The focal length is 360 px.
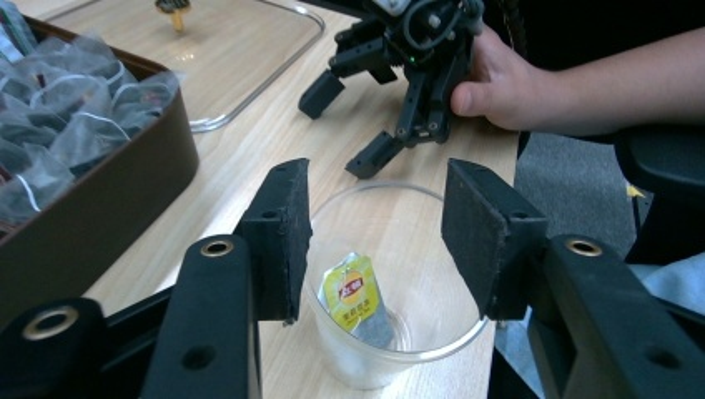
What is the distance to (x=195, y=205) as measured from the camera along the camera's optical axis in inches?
9.64

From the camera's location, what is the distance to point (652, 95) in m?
0.292

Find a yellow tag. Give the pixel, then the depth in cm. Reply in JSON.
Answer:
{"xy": [354, 291], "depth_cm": 17.2}

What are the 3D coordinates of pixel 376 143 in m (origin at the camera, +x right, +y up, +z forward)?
(0.017, 0.039, 0.253)

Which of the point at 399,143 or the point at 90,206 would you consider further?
the point at 399,143

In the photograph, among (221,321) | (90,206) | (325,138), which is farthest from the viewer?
(325,138)

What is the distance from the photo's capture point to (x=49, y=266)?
170 mm

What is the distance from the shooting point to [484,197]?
89 mm

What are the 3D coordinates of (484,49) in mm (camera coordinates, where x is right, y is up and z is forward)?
(98, 112, 266)

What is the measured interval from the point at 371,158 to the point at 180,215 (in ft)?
0.440

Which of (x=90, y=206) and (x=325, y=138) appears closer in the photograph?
(x=90, y=206)

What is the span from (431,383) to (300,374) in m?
0.069

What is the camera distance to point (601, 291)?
61mm

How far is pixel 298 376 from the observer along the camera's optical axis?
18.6 cm

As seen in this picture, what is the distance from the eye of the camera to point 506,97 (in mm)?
264

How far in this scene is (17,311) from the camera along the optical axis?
165mm

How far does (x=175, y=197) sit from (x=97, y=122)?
0.069 metres

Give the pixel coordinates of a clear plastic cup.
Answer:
(391,291)

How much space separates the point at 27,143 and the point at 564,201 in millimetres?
1280
